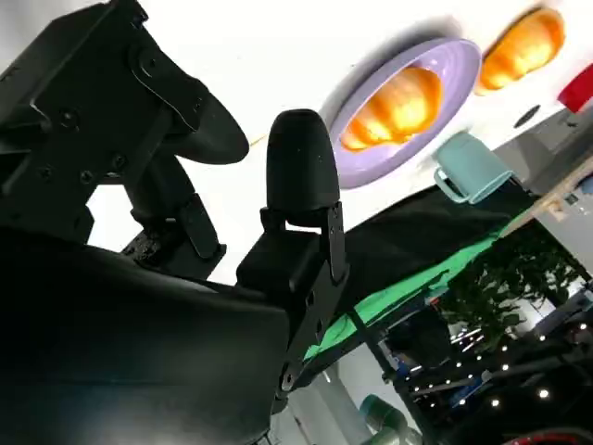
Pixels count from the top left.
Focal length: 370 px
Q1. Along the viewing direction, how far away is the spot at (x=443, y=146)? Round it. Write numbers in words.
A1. Two feet

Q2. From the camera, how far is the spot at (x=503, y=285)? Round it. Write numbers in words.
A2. Fourteen feet

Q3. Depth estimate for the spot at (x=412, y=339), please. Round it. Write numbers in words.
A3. Eleven feet

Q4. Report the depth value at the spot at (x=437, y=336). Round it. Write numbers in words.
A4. Eleven feet

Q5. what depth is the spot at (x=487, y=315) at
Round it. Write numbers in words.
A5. Fourteen feet

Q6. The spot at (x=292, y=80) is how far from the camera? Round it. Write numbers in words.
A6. One foot

